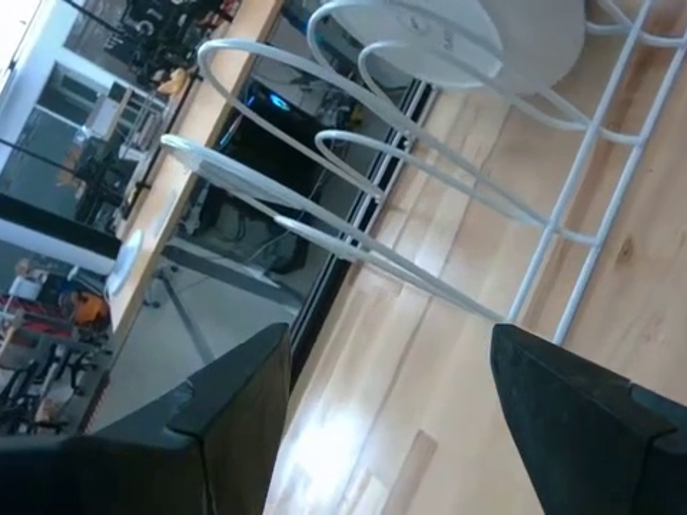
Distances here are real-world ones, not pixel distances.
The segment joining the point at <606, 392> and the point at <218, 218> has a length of 2244 mm.
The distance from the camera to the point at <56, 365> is 4392 mm.
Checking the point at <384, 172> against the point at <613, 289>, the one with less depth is the point at <613, 289>.
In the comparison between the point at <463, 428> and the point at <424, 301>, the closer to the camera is the point at <463, 428>.
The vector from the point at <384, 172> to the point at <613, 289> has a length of 286 mm.
